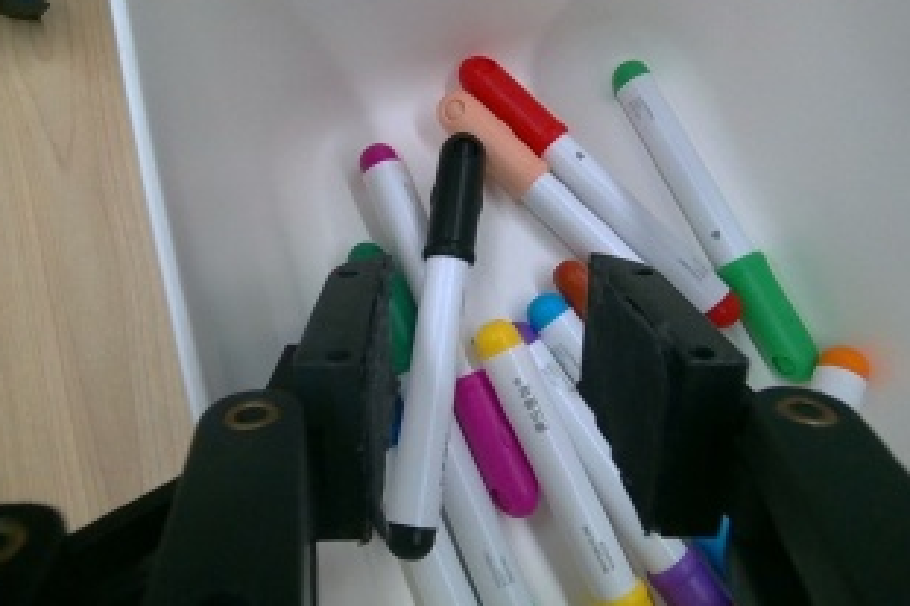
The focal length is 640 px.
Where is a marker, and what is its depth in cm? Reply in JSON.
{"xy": [779, 332], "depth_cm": 21.6}
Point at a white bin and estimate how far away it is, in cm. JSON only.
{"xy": [838, 33], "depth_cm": 18.2}
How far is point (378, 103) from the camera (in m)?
0.241
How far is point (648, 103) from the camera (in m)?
0.242
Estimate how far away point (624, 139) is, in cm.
25.0
